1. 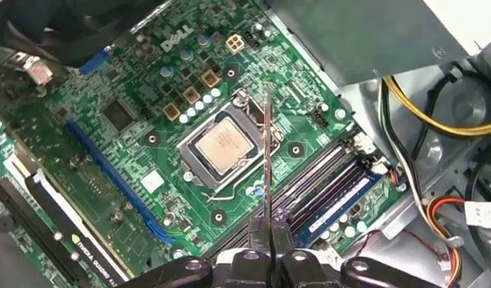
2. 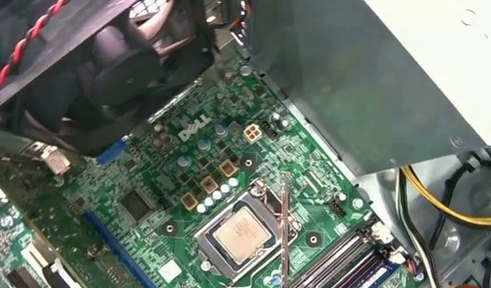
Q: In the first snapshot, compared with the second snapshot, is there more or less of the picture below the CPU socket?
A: More.
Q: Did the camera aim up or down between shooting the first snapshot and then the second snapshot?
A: Up.
